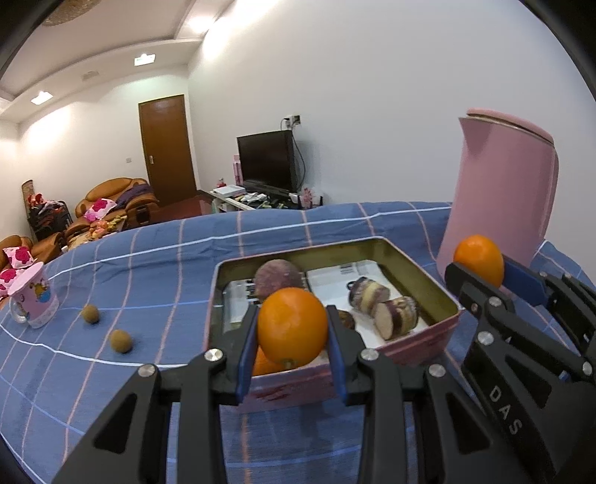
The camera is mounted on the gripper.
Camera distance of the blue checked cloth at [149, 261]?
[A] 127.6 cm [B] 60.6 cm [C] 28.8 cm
[C]
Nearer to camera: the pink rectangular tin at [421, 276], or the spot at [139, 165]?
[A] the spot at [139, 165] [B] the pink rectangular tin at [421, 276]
[B]
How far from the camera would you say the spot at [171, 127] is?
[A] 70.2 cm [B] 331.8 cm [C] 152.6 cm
[B]
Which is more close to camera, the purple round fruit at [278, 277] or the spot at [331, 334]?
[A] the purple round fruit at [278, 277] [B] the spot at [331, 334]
[B]
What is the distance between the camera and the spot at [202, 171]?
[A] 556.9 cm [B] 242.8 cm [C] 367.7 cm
[C]
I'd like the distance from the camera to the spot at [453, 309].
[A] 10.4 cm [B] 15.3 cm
[B]
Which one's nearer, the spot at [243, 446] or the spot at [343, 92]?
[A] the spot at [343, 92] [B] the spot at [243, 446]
[B]
